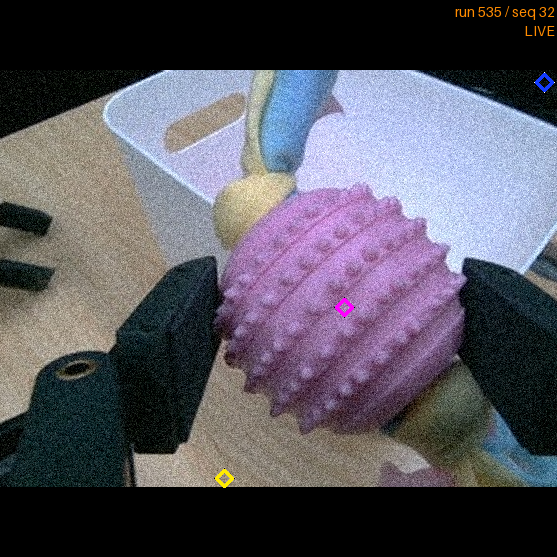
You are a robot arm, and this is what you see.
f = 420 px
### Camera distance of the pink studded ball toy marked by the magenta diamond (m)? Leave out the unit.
0.079

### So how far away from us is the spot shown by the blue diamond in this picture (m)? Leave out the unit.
1.276

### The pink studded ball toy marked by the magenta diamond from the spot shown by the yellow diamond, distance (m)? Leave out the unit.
0.228

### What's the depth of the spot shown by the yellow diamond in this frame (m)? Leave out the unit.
0.267

